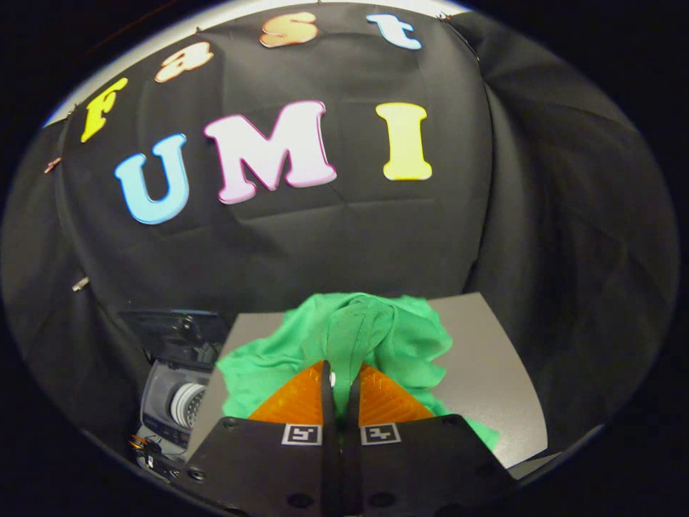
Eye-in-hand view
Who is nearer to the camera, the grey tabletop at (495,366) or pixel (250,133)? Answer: grey tabletop at (495,366)
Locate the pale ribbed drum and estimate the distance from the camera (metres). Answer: (179,402), 0.354 m
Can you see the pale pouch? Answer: No.
